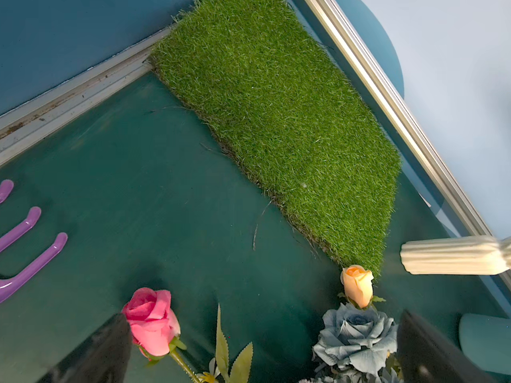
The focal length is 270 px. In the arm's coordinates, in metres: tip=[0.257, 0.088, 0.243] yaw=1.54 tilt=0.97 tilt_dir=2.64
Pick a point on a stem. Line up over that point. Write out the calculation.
Stem: at (174, 352)
Where the gripper would land: (144, 286)
Error right in the image ≈ 0.034 m
Error up in the image ≈ -0.056 m
Image right, in the arm's axes = (cos(yaw), sin(yaw)) = (cos(1.54), sin(1.54)) = (0.031, 1.000)
Image up, in the arm's axes = (-sin(yaw), cos(yaw)) = (-1.000, 0.031)
Move = error right × image right + error up × image up = 0.034 × (0.031, 1.000) + (-0.056) × (-1.000, 0.031) = (0.057, 0.032) m
Target = tip + move = (0.257, 0.088) + (0.057, 0.032) = (0.314, 0.120) m
Length of the move = √(0.057² + 0.032²) = 0.065 m
Lined up before the move (within 0.02 m)? 0.065 ≥ 0.02, so no
